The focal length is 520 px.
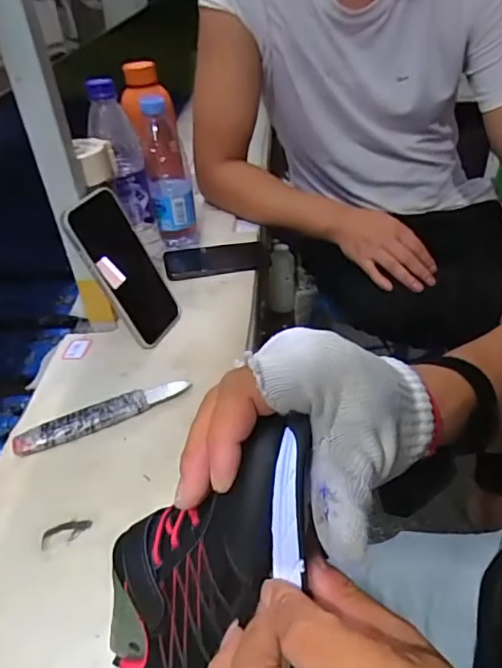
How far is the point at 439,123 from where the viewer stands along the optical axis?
888 millimetres

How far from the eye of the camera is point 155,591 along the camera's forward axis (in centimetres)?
26.5

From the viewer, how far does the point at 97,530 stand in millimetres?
401

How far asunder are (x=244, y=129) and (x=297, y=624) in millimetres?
808

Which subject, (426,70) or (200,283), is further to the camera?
(426,70)

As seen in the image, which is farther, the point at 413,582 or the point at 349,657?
the point at 413,582

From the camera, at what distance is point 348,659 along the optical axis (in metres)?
0.175

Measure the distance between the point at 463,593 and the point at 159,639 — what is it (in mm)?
286

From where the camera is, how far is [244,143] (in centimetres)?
88.0

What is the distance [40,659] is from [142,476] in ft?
0.500

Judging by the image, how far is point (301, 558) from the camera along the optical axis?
22.4 centimetres

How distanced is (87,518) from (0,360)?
365mm

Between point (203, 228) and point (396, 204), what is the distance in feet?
1.202

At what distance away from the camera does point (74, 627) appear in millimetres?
340

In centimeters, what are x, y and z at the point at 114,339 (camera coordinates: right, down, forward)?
(-15.6, 0.8, 60.7)

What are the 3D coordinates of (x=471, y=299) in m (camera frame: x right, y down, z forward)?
(0.361, -0.054, 0.832)

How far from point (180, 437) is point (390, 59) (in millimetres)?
644

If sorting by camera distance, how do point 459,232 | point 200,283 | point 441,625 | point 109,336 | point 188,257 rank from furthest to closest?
point 459,232, point 188,257, point 200,283, point 109,336, point 441,625

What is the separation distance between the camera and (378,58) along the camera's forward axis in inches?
31.00

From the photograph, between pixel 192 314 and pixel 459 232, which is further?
pixel 459 232

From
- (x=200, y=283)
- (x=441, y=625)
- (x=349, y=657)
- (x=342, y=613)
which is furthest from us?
(x=200, y=283)

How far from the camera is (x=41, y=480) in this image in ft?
1.456

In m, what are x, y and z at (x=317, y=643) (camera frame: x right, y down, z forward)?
(0.024, 0.114, 0.178)
